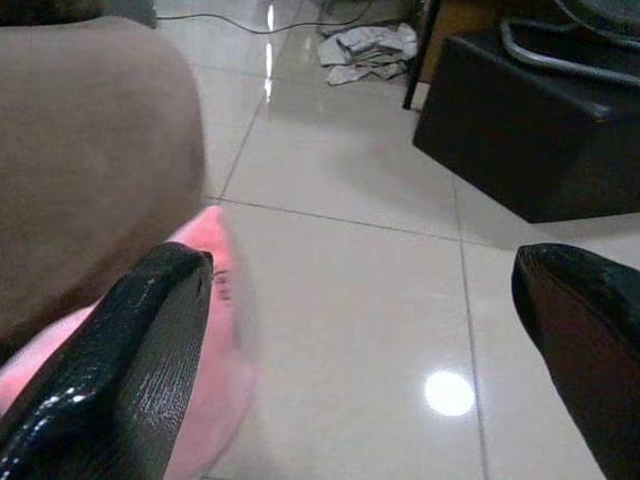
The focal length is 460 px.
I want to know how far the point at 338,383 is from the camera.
As far as I can tell, the point at 338,383 is 31.3 inches from the camera.
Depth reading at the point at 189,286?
As far as I can tell, the point at 189,286 is 3.4 inches from the camera.
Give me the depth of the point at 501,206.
The point at 501,206 is at a depth of 44.0 inches.
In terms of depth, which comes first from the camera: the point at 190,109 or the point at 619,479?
Between the point at 190,109 and the point at 619,479, the one more in the foreground is the point at 619,479.
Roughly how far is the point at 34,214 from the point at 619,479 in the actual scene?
The straight-line distance between the point at 34,214 and the point at 619,479 is 19.9 inches.
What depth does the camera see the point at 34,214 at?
From where the picture was taken, the point at 34,214 is about 18.0 inches away.
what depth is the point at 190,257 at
From the viewpoint of this photo, the point at 190,257 is 3.5 inches away.
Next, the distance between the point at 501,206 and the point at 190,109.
The 3D distance between the point at 501,206 and the point at 190,109 comes to 30.9 inches.
